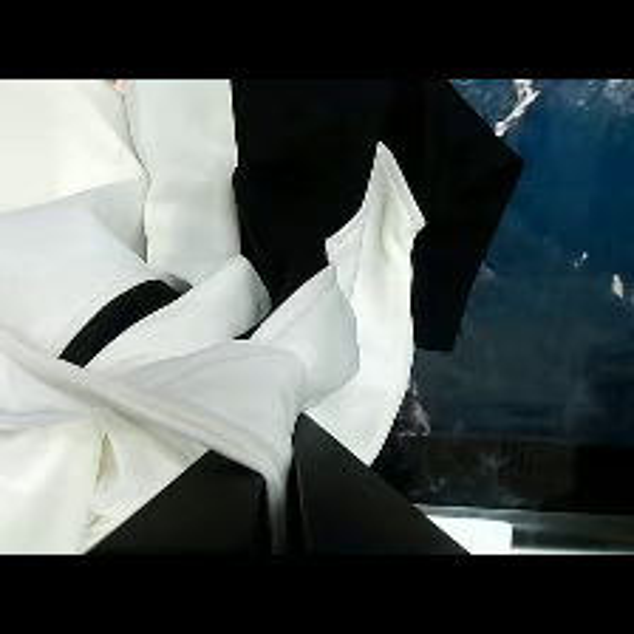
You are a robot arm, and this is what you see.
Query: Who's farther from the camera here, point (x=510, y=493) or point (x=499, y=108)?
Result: point (x=510, y=493)
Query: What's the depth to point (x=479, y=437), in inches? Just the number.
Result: 15.0
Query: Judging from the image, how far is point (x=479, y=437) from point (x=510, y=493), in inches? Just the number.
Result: 1.6
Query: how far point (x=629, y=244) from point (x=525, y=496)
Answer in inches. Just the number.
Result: 6.1
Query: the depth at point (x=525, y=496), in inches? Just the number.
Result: 15.2
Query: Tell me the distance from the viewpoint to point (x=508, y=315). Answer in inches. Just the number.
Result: 14.2
